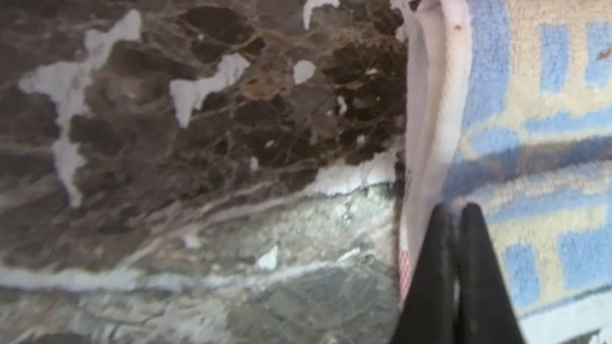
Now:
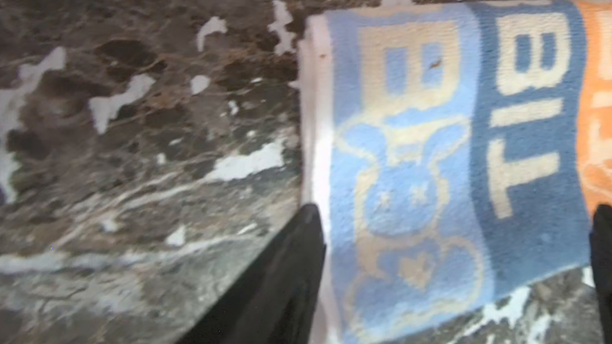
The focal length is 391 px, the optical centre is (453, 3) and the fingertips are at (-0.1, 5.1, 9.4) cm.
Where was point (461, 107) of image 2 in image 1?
out of view
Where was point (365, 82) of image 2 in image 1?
[514, 72]
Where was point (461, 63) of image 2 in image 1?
out of view
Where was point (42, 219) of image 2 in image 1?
[112, 229]
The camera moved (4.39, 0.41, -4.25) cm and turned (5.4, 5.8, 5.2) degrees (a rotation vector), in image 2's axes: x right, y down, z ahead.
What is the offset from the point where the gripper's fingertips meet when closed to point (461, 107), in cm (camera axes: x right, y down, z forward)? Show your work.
In image 1: out of view, so can't triangulate
Depth ≈ 16.8 cm
Right of the camera ≈ 0.3 cm
Down from the camera ≈ 4.2 cm
Offset = (right, down, depth) - fingertips = (0.3, 4.2, 16.8) - (-0.1, 5.1, 9.4) = (0.4, -0.9, 7.4) cm
Is that point where the fingertips would close? no
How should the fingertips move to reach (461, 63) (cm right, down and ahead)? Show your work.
In image 1: out of view, so can't triangulate
Depth ≈ 16.4 cm
Right of the camera ≈ 0.3 cm
Down from the camera ≈ 2.3 cm
Offset = (right, down, depth) - fingertips = (0.3, 2.3, 16.4) - (-0.1, 5.1, 9.4) = (0.4, -2.8, 7.0) cm
Is that point where the fingertips would close? no
